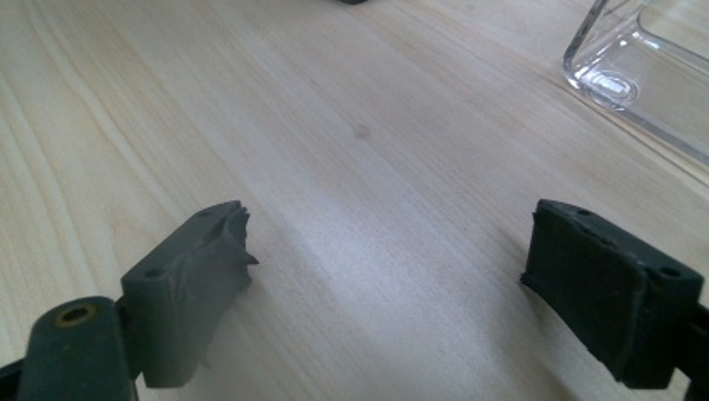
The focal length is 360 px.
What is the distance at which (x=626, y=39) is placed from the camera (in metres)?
0.146

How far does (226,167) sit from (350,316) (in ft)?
0.209

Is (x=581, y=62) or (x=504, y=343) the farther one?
(x=581, y=62)

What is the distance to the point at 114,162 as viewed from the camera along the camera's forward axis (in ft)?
0.404

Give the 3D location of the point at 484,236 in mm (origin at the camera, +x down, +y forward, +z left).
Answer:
(11, 107, -38)

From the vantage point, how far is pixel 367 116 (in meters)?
0.130

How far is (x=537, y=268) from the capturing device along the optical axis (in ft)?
0.294

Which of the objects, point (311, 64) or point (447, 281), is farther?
point (311, 64)

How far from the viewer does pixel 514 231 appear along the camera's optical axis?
0.354 feet

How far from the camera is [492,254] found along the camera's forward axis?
104mm

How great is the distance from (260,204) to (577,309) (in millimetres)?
88

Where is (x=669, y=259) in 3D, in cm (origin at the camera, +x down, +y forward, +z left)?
(1.0, 6.3, -5.5)

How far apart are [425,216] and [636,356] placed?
0.060 m

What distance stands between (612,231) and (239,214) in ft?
0.263

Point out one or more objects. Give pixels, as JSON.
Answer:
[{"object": "clear plastic organizer", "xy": [642, 76]}]

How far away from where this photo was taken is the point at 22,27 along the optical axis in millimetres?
160

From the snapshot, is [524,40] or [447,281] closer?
[447,281]

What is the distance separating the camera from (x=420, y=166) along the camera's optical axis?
12.0 centimetres
